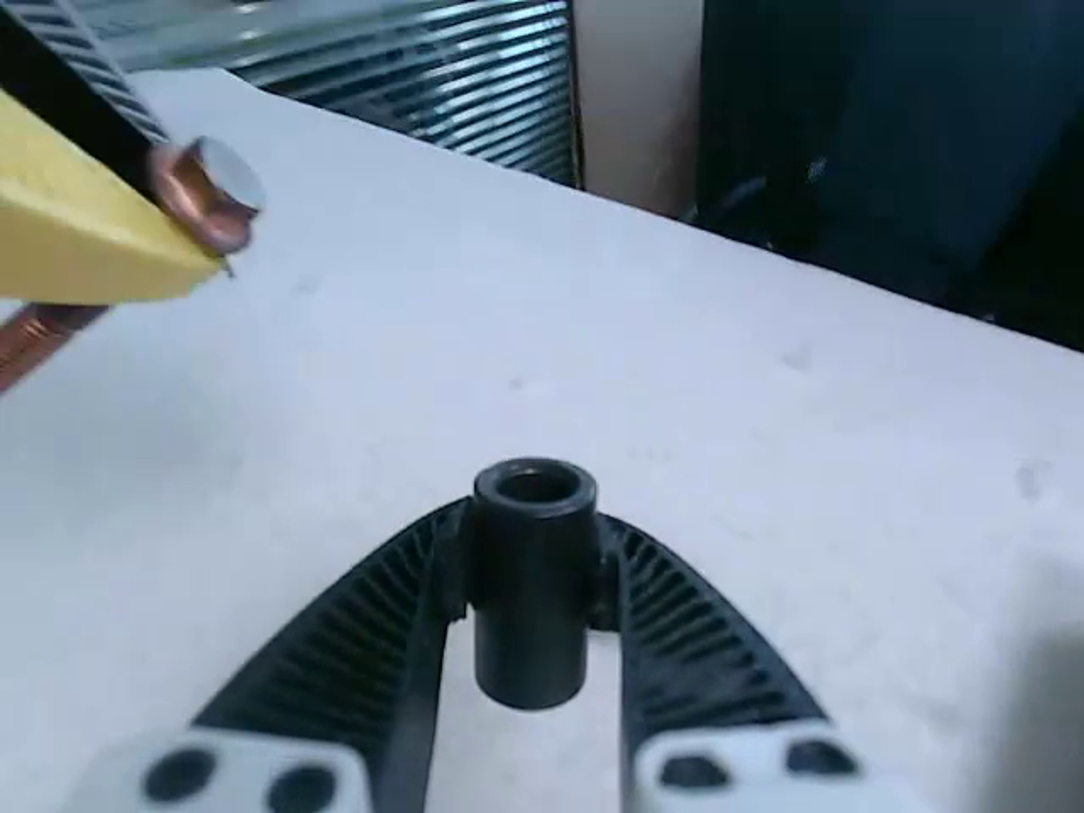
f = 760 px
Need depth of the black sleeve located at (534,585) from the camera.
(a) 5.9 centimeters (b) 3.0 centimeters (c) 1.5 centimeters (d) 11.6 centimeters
(d)

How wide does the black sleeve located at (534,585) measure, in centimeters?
2.1 centimeters.

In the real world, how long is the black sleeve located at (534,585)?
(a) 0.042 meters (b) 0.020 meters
(a)

